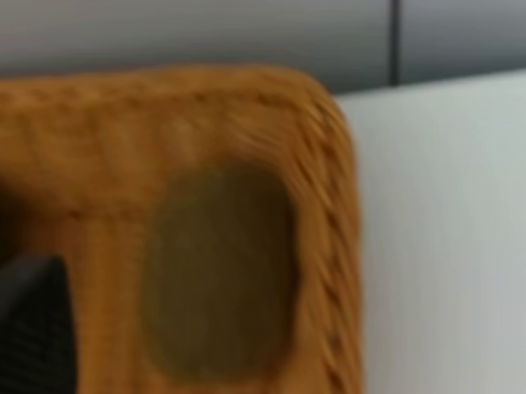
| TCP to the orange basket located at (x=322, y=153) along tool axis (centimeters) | 17.8 |
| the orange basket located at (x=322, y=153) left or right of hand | left |
